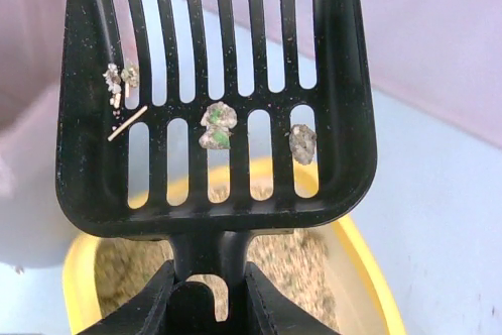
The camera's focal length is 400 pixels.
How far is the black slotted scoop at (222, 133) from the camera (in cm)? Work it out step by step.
Real span: about 9.7 cm
Edge pixels: (58, 133), (374, 133)
Span in pixels = 374 - 58 = 316 px
Distance from the camera = focal length * real span / span in pixels = 400 * 9.7 / 316 = 12.3 cm
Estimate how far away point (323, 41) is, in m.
0.133
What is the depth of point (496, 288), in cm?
45.2
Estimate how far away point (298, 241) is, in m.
0.437
